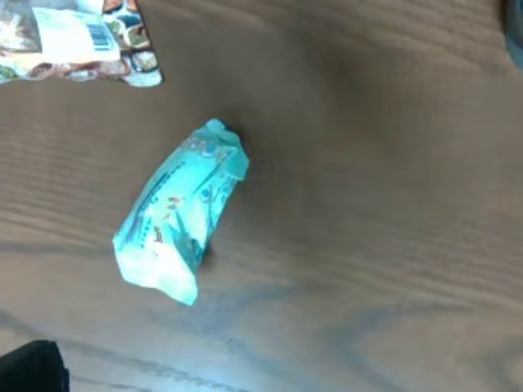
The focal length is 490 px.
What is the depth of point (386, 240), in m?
0.353
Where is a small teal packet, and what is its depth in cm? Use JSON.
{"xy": [181, 208], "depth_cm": 29.6}
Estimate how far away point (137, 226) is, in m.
0.293
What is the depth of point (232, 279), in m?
0.339
